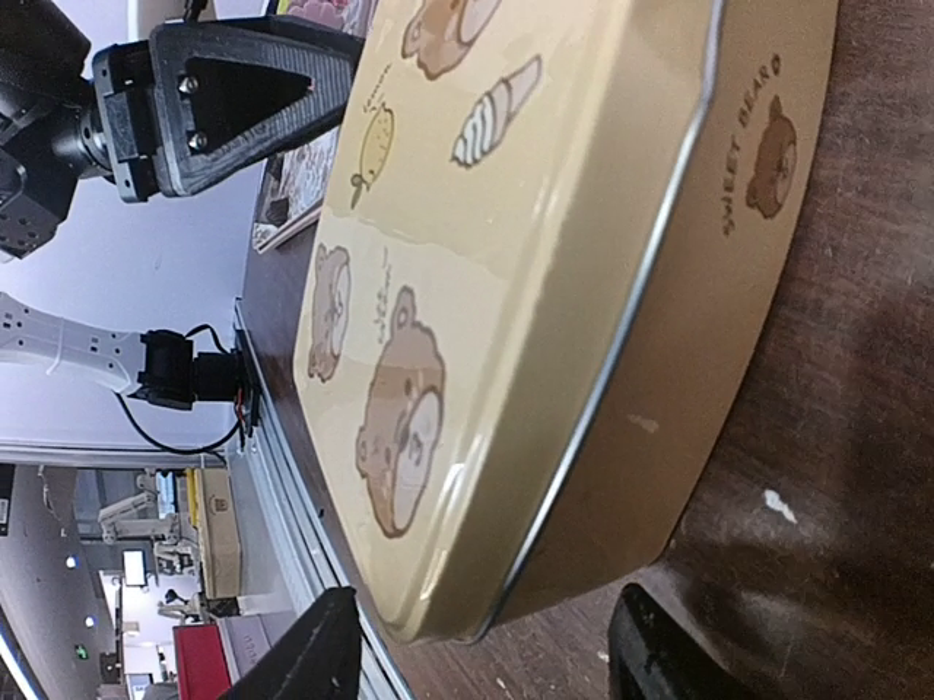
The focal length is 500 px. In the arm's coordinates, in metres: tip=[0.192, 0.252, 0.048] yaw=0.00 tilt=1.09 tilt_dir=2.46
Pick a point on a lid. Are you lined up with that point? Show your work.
Lid: pixel (517, 131)
Where the gripper would land if lowered vertically: (482, 611)
Gap right in the picture ≈ 0.040 m
Gap up in the picture ≈ 0.077 m
Picture right, in the arm's axes = (cos(yaw), sin(yaw)) = (cos(0.00), sin(0.00)) = (1.000, 0.000)
Picture up, in the arm's axes = (-sin(yaw), cos(yaw)) = (0.000, 1.000)
Move = gap right × picture right + gap up × picture up = 0.040 × (1.000, 0.000) + 0.077 × (0.000, 1.000) = (0.040, 0.077) m
Target = tip + move = (0.192, 0.252) + (0.040, 0.077) = (0.232, 0.329) m
Distance to move = √(0.040² + 0.077²) = 0.087 m
Lined up (within 0.02 m)? 0.087 ≥ 0.02, so no
